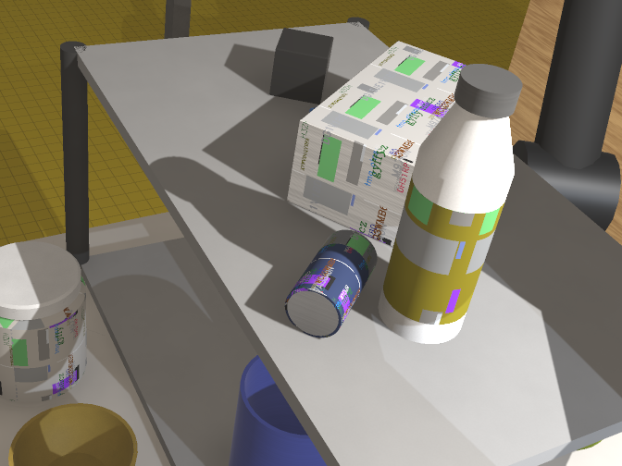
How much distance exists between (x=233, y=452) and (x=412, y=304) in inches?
9.21

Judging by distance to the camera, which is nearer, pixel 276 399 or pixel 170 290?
pixel 276 399

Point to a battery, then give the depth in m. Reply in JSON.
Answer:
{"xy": [331, 284], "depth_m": 0.464}

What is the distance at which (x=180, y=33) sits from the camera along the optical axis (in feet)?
8.248

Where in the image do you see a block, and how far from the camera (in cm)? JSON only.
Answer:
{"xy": [301, 66], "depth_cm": 66.7}

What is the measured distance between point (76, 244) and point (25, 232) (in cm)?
123.6

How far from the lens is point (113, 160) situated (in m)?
2.252

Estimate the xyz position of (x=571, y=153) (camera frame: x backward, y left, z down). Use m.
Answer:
(-0.819, -0.245, -0.075)

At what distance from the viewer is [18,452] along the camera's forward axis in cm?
63.5

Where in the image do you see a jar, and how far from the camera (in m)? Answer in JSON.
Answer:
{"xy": [30, 321], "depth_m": 0.651}

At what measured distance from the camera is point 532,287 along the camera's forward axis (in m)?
0.541

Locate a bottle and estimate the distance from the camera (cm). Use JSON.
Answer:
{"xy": [452, 209], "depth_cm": 43.1}

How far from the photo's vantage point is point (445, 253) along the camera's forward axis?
0.447m

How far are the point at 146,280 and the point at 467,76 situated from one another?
0.490 meters

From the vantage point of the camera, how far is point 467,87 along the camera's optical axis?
0.407 metres

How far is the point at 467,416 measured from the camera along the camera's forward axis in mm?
447

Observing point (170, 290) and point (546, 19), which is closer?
point (170, 290)

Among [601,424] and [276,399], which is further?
[276,399]

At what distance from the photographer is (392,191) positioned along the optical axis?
531mm

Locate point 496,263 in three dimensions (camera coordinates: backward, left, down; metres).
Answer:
(-0.554, -0.118, 0.020)

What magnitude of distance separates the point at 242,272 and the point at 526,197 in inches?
9.03
